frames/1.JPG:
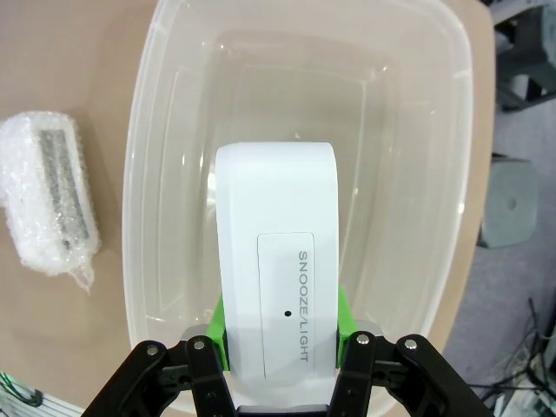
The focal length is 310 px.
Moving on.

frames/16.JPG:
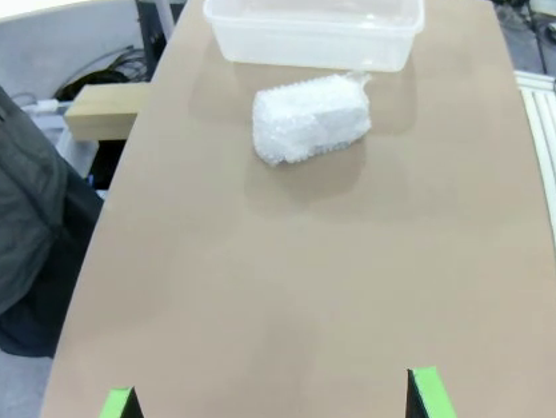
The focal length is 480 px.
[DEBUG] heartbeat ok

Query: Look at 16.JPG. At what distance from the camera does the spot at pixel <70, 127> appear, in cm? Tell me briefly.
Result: About 172.0 cm.
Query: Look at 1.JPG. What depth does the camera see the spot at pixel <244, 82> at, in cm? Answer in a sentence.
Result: It's roughly 26.4 cm from the lens.
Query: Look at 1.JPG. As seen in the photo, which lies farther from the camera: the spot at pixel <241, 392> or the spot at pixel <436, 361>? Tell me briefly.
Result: The spot at pixel <241, 392>, I'd say.
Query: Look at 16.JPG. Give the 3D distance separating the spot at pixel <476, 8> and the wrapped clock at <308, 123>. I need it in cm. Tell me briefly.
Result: 52.6 cm
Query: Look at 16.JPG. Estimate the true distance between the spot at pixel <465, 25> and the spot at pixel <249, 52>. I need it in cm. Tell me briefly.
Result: roughly 41.0 cm
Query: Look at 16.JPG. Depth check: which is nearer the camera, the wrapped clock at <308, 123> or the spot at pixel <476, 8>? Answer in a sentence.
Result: It's the wrapped clock at <308, 123>.
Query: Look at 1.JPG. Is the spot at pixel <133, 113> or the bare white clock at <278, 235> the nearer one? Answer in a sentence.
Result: The bare white clock at <278, 235> sits closer.
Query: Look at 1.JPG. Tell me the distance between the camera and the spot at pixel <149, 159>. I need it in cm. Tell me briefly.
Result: Approximately 18.8 cm.
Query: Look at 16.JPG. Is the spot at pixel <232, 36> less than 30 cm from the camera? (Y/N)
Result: N.
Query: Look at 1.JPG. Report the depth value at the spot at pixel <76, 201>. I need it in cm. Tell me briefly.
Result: Somewhere near 24.0 cm.
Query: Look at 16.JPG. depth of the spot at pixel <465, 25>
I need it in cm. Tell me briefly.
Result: 81.4 cm, roughly.
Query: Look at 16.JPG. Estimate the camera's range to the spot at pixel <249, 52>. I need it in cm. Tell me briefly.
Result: About 73.3 cm from the camera.
